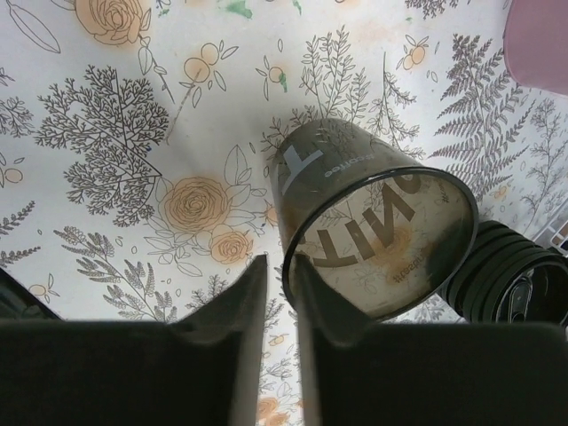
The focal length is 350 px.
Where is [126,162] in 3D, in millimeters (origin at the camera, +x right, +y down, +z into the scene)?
(-83, -29, 183)

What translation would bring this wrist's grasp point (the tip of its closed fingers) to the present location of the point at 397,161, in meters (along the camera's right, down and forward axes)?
(0.044, -0.040, -0.017)

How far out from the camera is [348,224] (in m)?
0.19

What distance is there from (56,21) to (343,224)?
0.529 feet

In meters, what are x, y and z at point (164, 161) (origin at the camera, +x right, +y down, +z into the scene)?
(-0.065, -0.031, 0.190)

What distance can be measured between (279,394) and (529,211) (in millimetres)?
322

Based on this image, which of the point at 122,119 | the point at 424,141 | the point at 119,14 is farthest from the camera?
the point at 424,141

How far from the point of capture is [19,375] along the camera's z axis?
0.03 m

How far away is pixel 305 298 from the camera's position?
10.4 centimetres

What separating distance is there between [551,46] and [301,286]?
222 millimetres

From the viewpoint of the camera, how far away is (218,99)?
184mm

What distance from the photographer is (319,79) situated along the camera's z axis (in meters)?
0.20

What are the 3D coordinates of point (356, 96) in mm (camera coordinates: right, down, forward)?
(44, -74, 213)

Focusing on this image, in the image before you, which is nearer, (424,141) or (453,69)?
(453,69)

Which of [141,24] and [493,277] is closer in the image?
[141,24]

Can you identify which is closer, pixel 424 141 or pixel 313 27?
pixel 313 27

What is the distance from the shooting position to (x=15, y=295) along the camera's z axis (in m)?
0.20

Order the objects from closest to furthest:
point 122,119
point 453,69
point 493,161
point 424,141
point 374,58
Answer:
1. point 122,119
2. point 374,58
3. point 453,69
4. point 424,141
5. point 493,161

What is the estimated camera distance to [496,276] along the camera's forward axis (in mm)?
269

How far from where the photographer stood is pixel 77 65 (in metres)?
0.15

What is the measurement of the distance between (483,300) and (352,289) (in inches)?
6.26

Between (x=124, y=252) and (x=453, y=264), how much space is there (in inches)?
7.22

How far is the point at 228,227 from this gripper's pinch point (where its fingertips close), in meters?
0.09

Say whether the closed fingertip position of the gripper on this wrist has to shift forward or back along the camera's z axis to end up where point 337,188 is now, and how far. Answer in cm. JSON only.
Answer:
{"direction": "back", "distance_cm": 2.0}

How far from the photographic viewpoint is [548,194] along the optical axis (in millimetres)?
355

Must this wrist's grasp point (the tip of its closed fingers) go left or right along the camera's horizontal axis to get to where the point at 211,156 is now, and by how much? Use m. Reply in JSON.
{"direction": "left", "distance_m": 0.040}
